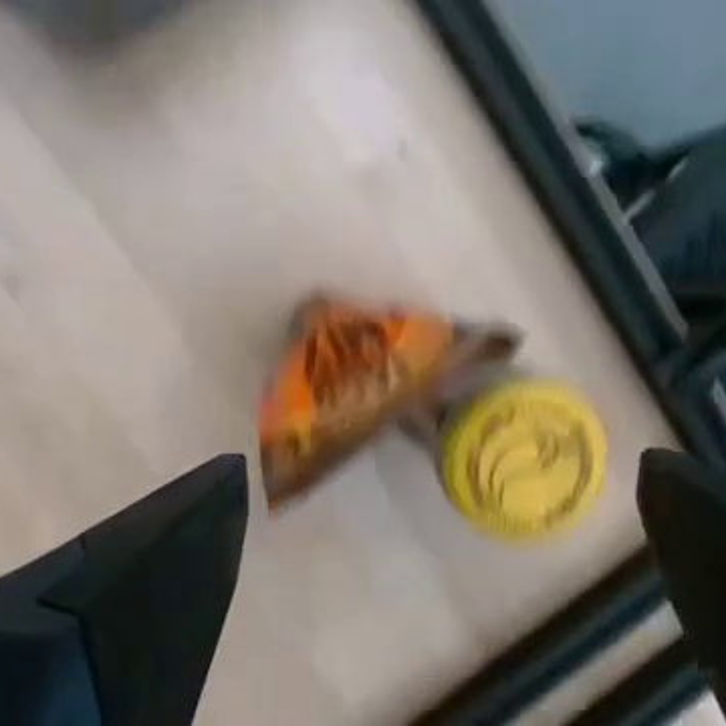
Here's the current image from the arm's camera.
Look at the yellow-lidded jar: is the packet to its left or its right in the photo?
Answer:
Left
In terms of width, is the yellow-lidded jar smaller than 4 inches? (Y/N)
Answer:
Y
